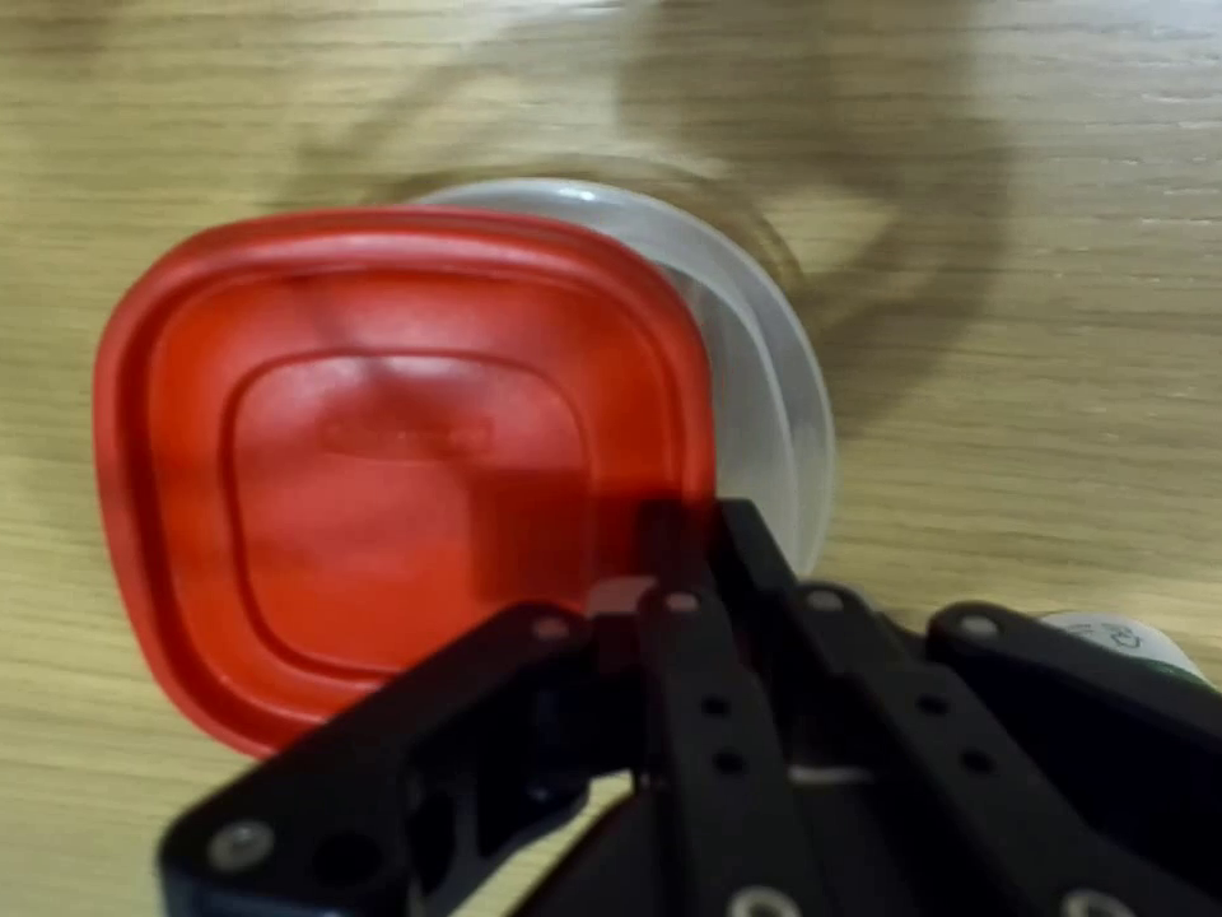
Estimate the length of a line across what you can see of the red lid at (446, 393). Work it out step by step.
Actual size ≈ 11.7 cm
Edges: (110, 551), (671, 289)
Size in the image = √((671 - 110)² + (551 - 289)²) = 619 px
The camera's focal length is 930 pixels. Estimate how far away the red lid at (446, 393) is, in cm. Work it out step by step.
Distance = focal length · actual size / size in the image = 930 · 11.7 / 619 = 17.6 cm
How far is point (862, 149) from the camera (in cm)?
22.0
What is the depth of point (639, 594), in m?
0.139
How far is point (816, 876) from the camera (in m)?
0.073
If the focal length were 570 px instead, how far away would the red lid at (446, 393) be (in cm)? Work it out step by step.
Distance = focal length · actual size / size in the image = 570 · 11.7 / 619 = 10.8 cm
